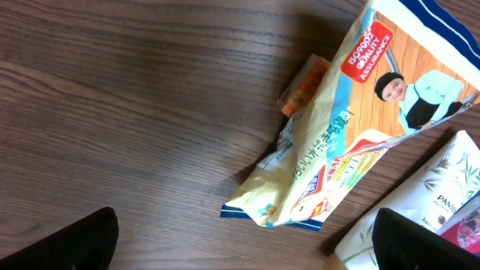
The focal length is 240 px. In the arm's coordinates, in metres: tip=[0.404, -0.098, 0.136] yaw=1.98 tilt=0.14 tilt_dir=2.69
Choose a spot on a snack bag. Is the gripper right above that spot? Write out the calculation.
Snack bag: pixel (400, 82)
Spot straight below the gripper: (224, 117)
Gap right in the picture ≈ 0.100 m
Gap up in the picture ≈ 0.045 m
Picture right, in the arm's axes = (cos(yaw), sin(yaw)) = (cos(1.98), sin(1.98)) = (-0.398, 0.917)
Picture up, in the arm's axes = (-sin(yaw), cos(yaw)) = (-0.917, -0.398)
Move = gap right · picture right + gap up · picture up = 0.100 · (-0.398, 0.917) + 0.045 · (-0.917, -0.398) = (-0.081, 0.074) m
Target = tip + move = (0.404, -0.098) + (-0.081, 0.074) = (0.323, -0.024) m
Length of the move = √((-0.081)² + 0.074²) = 0.110 m
Lined up (within 0.02 m)? 0.110 ≥ 0.02, so no
